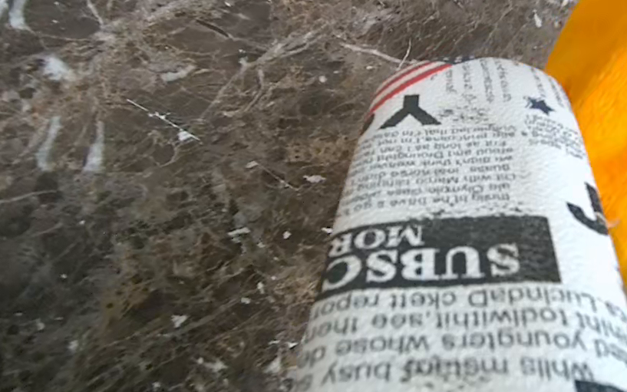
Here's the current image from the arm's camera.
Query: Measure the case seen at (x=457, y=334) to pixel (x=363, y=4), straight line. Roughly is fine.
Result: 27cm
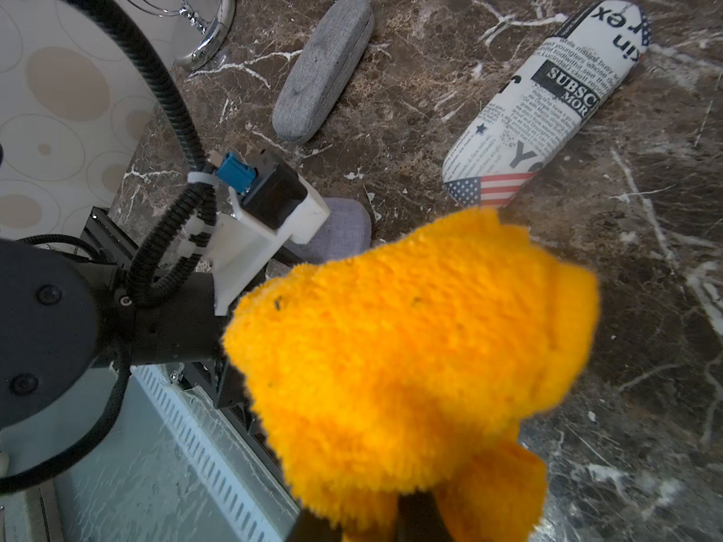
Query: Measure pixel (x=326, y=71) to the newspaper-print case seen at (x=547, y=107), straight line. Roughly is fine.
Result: 22cm
